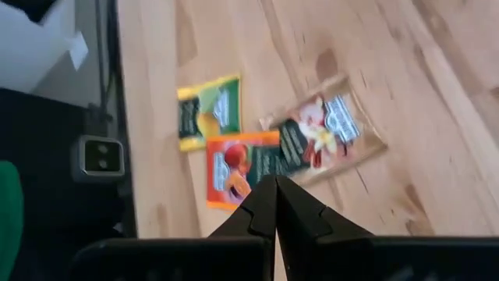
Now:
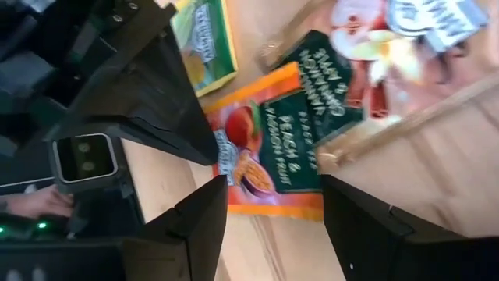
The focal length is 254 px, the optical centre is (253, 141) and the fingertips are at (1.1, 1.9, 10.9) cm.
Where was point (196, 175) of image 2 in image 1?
[194, 180]
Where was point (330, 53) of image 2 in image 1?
[297, 131]
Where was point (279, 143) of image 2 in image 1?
[261, 171]
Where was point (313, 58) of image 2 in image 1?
[288, 132]
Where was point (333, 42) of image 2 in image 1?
[299, 126]
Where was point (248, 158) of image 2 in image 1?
[238, 175]
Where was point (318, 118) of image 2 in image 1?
[286, 162]
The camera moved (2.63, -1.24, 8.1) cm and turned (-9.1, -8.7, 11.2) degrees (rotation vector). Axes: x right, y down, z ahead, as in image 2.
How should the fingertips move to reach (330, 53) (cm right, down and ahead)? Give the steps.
In image 1: (297, 131)
Lens distortion: small
Without the rotation = (297, 131) rotated by (9.1, 8.7, -11.2) degrees = (332, 76)
Disparity in y = 76 - 53 = 23 px
Pixels from centre = 76 - 141 = -65 px
Depth = (focal length * move down - pixels from centre * move ahead) / disparity = (254 * (-1.24) - (-65) * 8.1) / 23 = (-314.96 - (-526.5)) / 23 = 211.54 / 23 = 9.2 cm
Right of the camera = (x - centre x) * depth / focal length = (330 - 253) * 9.2 / 254 = 2.8 cm
Down from the camera = (y - centre y) * depth / focal length = (53 - 141) * 9.2 / 254 = -3.2 cm
From the fingertips = (right, down, depth) - fingertips = (2.8, -3.2, 9.2) - (1.1, 1.9, 10.9) = (1.7, -5.1, -1.7) cm
Between the fingers? no
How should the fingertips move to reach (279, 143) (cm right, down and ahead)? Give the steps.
In image 1: (261, 171)
Lens distortion: small
Without the rotation = (261, 171) rotated by (9.1, 8.7, -11.2) degrees = (302, 125)
Disparity in x = 302 - 279 = 23 px
Pixels from centre = 302 - 253 = 49 px
Depth = (focal length * move right - pixels from centre * move ahead) / disparity = (254 * 2.63 - 49 * 8.1) / 23 = (668.02 - 396.9) / 23 = 271.12 / 23 = 11.8 cm
Right of the camera = (x - centre x) * depth / focal length = (279 - 253) * 11.8 / 254 = 1.2 cm
Down from the camera = (y - centre y) * depth / focal length = (143 - 141) * 11.8 / 254 = 0.1 cm
From the fingertips = (right, down, depth) - fingertips = (1.2, 0.1, 11.8) - (1.1, 1.9, 10.9) = (0.1, -1.8, 0.9) cm
Between the fingers? maybe
